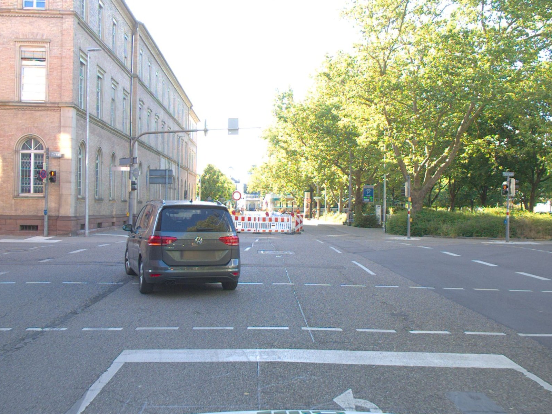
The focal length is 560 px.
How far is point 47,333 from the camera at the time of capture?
6821 millimetres

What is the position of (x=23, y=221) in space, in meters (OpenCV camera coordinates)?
(-11.93, 0.66, 26.24)

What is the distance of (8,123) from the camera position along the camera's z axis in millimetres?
26260

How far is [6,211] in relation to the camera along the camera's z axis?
26311 millimetres

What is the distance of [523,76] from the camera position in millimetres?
28809

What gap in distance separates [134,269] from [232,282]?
3.70 meters

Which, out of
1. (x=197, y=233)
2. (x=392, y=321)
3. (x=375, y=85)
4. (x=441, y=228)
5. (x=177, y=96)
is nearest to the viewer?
(x=392, y=321)

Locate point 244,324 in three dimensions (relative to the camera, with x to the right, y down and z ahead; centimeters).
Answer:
(-41, 147, 732)

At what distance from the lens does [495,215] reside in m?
32.9

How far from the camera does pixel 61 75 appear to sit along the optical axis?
26.4m

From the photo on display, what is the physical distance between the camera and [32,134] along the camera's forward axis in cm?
2629

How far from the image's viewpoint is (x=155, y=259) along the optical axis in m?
9.05

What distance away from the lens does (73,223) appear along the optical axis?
26.3 m

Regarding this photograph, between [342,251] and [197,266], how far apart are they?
11039 millimetres

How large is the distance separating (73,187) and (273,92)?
3094 centimetres

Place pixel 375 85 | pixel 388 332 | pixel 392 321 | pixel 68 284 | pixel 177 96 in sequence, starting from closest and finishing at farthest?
pixel 388 332, pixel 392 321, pixel 68 284, pixel 375 85, pixel 177 96

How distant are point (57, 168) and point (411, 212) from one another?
19.3 meters

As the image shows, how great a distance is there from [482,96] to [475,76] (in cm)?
212

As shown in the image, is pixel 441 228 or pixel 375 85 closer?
pixel 375 85

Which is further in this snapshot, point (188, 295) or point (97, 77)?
point (97, 77)

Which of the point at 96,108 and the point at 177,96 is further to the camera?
the point at 177,96

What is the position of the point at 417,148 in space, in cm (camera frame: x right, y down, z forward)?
(901, -357, 3556)

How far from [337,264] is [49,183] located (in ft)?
54.9
